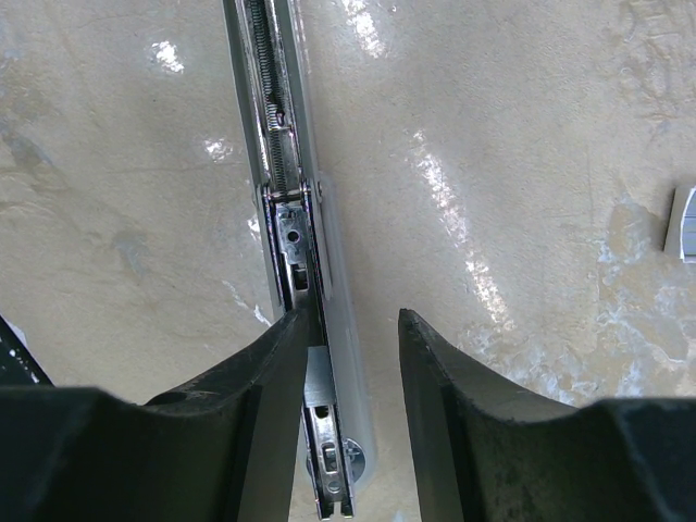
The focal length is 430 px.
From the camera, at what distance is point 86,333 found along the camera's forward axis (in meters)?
0.193

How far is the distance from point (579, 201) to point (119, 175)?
194 mm

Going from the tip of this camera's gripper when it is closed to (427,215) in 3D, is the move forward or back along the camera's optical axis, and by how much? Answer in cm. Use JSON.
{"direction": "forward", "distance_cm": 3.2}

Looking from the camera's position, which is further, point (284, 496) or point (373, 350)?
point (373, 350)

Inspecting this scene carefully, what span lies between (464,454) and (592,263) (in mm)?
156

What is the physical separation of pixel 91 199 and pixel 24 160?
0.100ft

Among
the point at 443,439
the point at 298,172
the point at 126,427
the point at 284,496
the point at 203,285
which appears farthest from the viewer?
the point at 203,285

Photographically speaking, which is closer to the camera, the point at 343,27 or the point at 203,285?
the point at 343,27

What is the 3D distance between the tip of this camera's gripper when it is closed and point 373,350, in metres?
0.052

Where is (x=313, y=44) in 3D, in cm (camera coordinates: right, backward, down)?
(-1.7, -16.6, -8.7)

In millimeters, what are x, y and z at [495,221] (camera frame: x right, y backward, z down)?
(59, -183, -20)

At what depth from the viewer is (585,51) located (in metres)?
0.167

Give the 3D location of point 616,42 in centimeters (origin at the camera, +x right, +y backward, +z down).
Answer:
(10.2, -16.6, -8.9)

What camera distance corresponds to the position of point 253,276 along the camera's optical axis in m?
0.188

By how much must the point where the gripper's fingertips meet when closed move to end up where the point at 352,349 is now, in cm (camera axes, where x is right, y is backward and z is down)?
(0.0, -4.4, 1.9)

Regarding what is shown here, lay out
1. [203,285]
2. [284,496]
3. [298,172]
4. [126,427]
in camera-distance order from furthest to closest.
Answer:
[203,285] → [298,172] → [284,496] → [126,427]

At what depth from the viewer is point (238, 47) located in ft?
0.519

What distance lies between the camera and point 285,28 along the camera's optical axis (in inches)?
6.01

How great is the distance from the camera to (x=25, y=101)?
17.0cm

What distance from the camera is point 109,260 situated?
185 mm

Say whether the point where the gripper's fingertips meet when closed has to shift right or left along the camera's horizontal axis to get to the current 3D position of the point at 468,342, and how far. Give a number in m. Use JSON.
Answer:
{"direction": "right", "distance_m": 0.052}

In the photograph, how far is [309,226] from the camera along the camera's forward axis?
0.519 ft

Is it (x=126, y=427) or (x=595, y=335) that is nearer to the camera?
(x=126, y=427)

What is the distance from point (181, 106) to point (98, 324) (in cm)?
10.4

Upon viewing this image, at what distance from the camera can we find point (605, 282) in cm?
18.9

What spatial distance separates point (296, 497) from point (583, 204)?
0.194 m

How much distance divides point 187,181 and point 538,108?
0.483 ft
